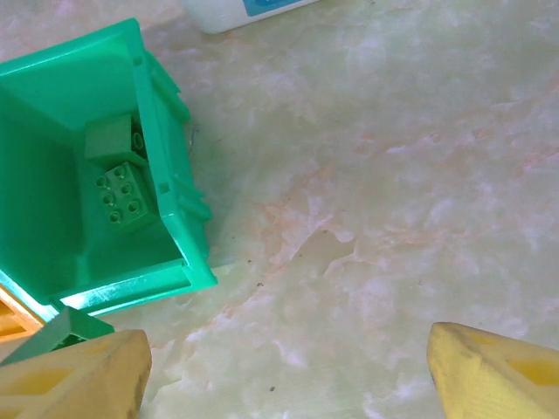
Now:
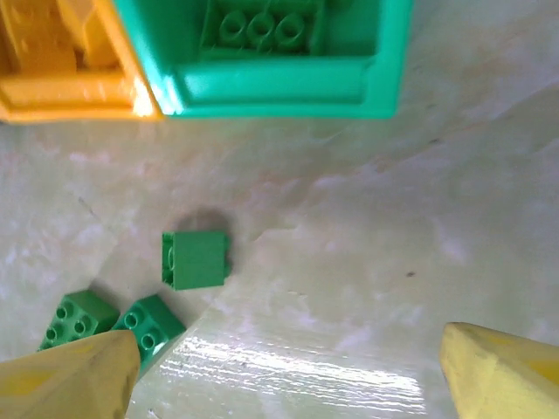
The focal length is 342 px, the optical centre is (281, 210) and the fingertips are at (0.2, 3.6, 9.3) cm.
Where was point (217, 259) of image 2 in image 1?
out of view
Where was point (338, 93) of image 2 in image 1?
[173, 283]
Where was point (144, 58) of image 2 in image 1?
[23, 297]
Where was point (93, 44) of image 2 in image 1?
out of view
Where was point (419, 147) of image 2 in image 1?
[250, 292]
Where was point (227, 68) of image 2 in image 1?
[92, 287]
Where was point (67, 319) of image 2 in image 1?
out of view
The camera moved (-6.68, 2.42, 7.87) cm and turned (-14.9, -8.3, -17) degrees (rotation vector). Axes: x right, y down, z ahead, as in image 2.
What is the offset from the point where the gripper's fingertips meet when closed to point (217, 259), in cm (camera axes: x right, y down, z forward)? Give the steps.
Same point in image 1: out of view, so can't triangulate
Estimated depth ≈ 19.6 cm
Right of the camera = (x - centre x) * depth / focal length = (217 - 281) * 19.6 / 342 = -3.7 cm
Down from the camera = (y - centre y) * depth / focal length = (259 - 210) * 19.6 / 342 = 2.8 cm
From the fingertips = (right, down, depth) - fingertips = (-3.7, 2.8, 19.6) - (0.2, 3.6, 9.3) = (-3.9, -0.8, 10.3) cm
Is that point where the fingertips would close? no
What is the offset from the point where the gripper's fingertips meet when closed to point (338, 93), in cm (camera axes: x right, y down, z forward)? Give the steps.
Same point in image 1: (173, 283)
Lens distortion: small
Corrected for the turn = (173, 283) rotated by (14.9, 8.3, 17) degrees = (223, 167)
Parallax in x = 223 - 338 = -115 px
Pixels from centre = 223 - 281 = -58 px
Depth = (focal length * move right - pixels from centre * move ahead) / parallax = (342 * (-6.68) - (-58) * 7.87) / (-115) = (-2284.56 - (-456.46)) / (-115) = -1828.1 / (-115) = 15.9 cm
Right of the camera = (x - centre x) * depth / focal length = (338 - 281) * 15.9 / 342 = 2.7 cm
Down from the camera = (y - centre y) * depth / focal length = (93 - 210) * 15.9 / 342 = -5.4 cm
From the fingertips = (right, down, depth) - fingertips = (2.7, -5.4, 15.9) - (0.2, 3.6, 9.3) = (2.5, -9.0, 6.6) cm
Is that point where the fingertips would close? no
